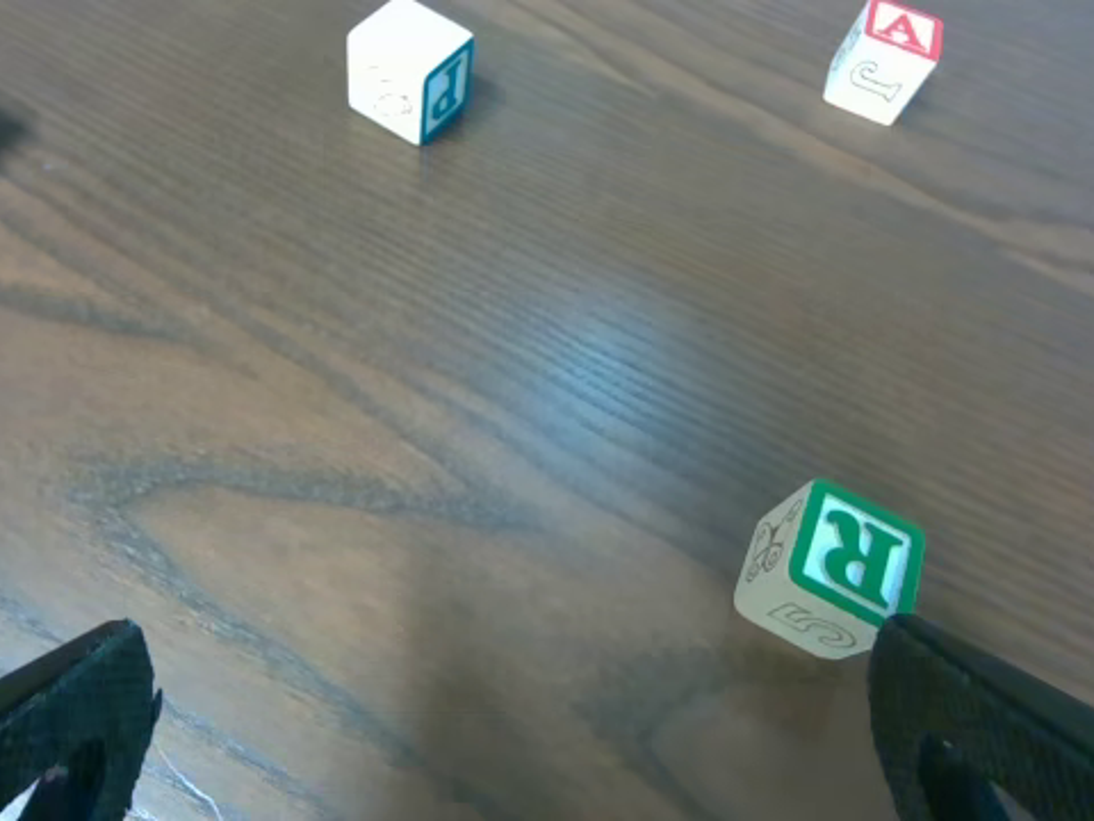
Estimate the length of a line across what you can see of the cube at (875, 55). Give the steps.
True span ≈ 3.3 cm
Edges: (847, 41), (924, 80)
Span in pixels = sqrt((924 - 847)^2 + (80 - 41)^2) = 86 px
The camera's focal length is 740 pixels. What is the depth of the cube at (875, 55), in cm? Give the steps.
Depth = focal length * true span / span in pixels = 740 * 3.3 / 86 = 28.4 cm
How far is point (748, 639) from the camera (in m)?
0.189
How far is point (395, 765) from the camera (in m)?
0.165
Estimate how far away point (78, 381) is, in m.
0.197
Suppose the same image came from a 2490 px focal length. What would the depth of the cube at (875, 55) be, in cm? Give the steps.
Depth = focal length * true span / span in pixels = 2490 * 3.3 / 86 = 95.5 cm
